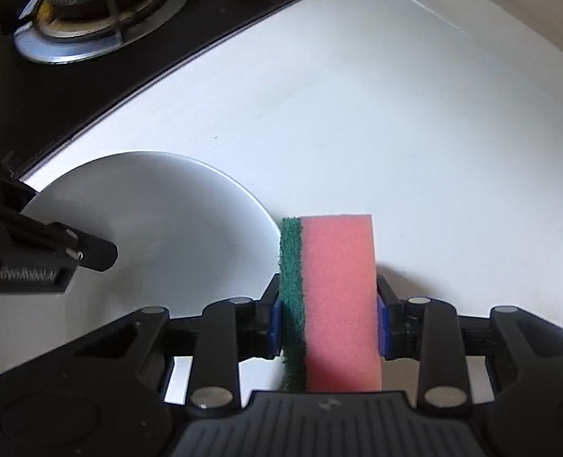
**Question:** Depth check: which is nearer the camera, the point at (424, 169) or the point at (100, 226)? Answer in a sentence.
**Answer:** Weighing the point at (424, 169) against the point at (100, 226) for camera distance, the nearer is the point at (100, 226).

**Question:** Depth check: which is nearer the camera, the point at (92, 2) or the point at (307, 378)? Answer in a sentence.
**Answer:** Weighing the point at (92, 2) against the point at (307, 378) for camera distance, the nearer is the point at (307, 378).

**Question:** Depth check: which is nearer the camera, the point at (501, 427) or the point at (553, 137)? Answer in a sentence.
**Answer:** Weighing the point at (501, 427) against the point at (553, 137) for camera distance, the nearer is the point at (501, 427).

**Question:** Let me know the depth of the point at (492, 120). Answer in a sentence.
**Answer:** The point at (492, 120) appears at a camera distance of 313 mm.

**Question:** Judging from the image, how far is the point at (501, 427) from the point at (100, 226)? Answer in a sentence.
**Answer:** The segment joining the point at (501, 427) and the point at (100, 226) has a length of 213 mm.

